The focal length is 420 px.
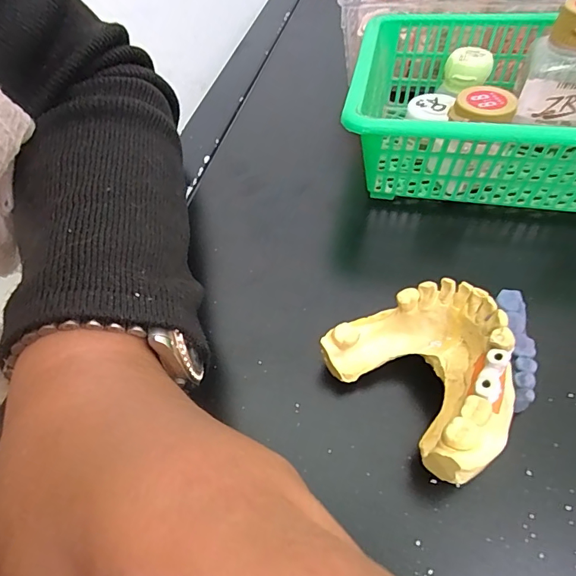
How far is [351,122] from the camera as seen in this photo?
8.32 inches

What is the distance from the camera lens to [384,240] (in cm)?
28.2

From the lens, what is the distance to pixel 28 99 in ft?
0.601

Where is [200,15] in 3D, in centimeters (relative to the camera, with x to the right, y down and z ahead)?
(-12.2, -37.3, 59.4)

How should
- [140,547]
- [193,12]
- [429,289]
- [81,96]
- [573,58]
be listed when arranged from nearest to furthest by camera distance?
[140,547], [429,289], [81,96], [573,58], [193,12]

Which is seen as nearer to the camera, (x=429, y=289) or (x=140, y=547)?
(x=140, y=547)

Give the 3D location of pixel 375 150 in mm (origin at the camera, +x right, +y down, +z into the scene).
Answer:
(44, -70, 228)

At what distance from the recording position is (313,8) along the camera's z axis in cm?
44.5

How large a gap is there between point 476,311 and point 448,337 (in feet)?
0.053

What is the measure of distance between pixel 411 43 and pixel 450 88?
6.0 cm

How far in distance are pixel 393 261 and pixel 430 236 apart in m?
0.032

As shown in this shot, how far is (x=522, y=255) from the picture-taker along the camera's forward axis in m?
0.259

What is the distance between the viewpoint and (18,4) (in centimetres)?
17.9

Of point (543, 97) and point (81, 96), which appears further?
point (543, 97)

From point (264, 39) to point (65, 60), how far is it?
0.259m

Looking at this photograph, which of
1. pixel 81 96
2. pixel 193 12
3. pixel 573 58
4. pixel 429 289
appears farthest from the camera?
pixel 193 12

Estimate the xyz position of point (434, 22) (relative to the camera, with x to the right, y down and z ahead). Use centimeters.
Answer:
(8.8, -16.2, 27.7)

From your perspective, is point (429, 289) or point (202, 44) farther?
point (202, 44)

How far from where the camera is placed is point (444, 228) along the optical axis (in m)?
0.263

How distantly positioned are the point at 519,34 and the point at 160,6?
50.0 centimetres

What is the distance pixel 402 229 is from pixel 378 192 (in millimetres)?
31

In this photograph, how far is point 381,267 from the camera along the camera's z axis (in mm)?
300

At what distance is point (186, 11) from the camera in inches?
23.38
